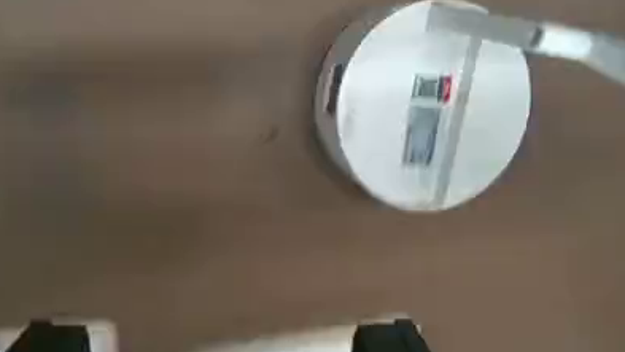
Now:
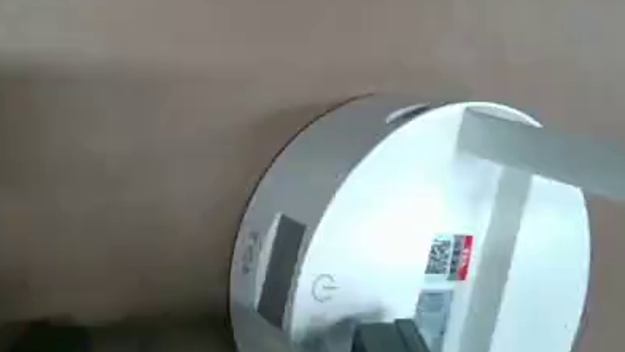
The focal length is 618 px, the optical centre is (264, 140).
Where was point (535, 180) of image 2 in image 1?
[483, 43]
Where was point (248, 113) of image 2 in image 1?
[320, 15]
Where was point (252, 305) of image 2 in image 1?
[323, 109]
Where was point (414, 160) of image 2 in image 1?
[403, 32]
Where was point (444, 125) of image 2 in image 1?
[419, 12]
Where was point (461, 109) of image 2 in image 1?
[429, 3]
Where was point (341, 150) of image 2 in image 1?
[365, 29]
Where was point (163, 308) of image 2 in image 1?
[280, 116]
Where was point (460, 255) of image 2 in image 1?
[443, 87]
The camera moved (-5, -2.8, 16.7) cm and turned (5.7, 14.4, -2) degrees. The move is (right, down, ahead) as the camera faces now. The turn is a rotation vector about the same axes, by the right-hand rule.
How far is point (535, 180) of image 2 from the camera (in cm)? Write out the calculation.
In image 1: (483, 43)
Lens distortion: small
Without the rotation = (483, 43) rotated by (-5.7, -14.4, 2) degrees = (320, 114)
Disparity in x = 320 - 535 = -215 px
Pixels from centre = 320 - 264 = 56 px
Depth = (focal length * move right - pixels from centre * move ahead) / disparity = (618 * (-5) - 56 * 16.7) / (-215) = (-3090 - 935.2) / (-215) = -4025.2 / (-215) = 18.7 cm
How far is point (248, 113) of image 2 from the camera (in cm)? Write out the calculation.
In image 1: (320, 15)
Lens distortion: small
Without the rotation = (320, 15) rotated by (-5.7, -14.4, 2) degrees = (167, 77)
Disparity in x = 167 - 248 = -81 px
Pixels from centre = 167 - 264 = -97 px
Depth = (focal length * move right - pixels from centre * move ahead) / disparity = (618 * (-5) - (-97) * 16.7) / (-81) = (-3090 - (-1619.9)) / (-81) = -1470.1 / (-81) = 18.1 cm
